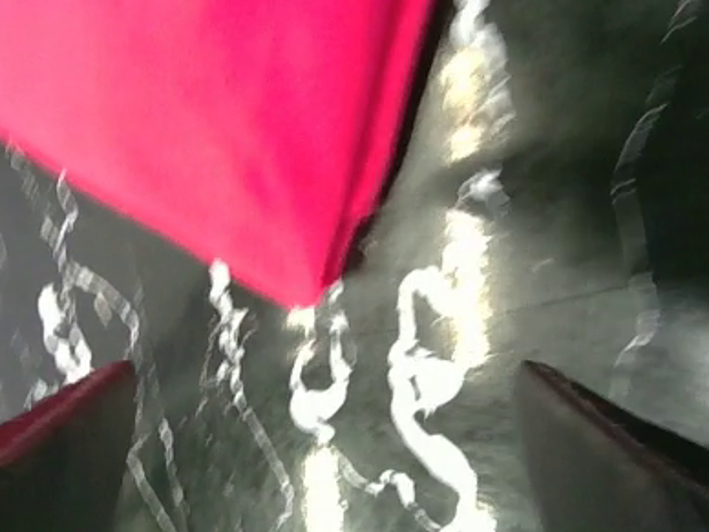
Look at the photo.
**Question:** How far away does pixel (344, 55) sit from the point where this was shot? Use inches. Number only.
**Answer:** 6.6

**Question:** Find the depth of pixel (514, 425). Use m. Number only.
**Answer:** 0.198

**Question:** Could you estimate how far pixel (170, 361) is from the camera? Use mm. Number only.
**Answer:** 266

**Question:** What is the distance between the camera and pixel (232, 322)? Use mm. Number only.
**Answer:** 241

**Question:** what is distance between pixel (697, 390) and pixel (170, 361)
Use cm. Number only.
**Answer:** 17.8

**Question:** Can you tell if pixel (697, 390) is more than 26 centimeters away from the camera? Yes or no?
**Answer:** no

